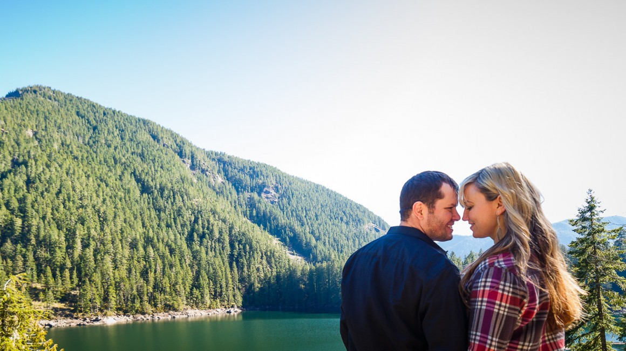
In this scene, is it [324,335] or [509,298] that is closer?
[509,298]

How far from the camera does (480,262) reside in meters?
2.56

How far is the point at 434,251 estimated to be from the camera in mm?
2639

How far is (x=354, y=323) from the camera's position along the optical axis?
2766 millimetres

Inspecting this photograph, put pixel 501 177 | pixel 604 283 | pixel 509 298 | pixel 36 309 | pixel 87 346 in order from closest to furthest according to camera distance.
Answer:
1. pixel 509 298
2. pixel 501 177
3. pixel 36 309
4. pixel 604 283
5. pixel 87 346

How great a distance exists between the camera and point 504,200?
2621 millimetres

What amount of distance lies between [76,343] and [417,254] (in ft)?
196

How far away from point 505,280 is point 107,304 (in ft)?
294

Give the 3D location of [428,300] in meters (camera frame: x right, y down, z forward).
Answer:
(0.73, 0.78, 2.44)

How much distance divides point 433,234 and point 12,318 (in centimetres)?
1080

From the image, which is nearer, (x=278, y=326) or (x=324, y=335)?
(x=324, y=335)

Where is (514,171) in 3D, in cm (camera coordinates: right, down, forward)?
(138, -2, 266)

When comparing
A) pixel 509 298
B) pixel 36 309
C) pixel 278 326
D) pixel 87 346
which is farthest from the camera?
pixel 278 326

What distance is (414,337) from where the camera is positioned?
99.0 inches

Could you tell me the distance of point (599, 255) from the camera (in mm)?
14094

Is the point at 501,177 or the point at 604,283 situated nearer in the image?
the point at 501,177

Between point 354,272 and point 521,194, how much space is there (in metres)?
1.29

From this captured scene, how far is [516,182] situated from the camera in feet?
8.63

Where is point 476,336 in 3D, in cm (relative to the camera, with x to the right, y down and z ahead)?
(98, 96, 232)

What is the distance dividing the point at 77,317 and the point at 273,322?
36121mm

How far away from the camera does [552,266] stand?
2.52m

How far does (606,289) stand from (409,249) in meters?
16.5

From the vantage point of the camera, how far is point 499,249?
8.15 ft
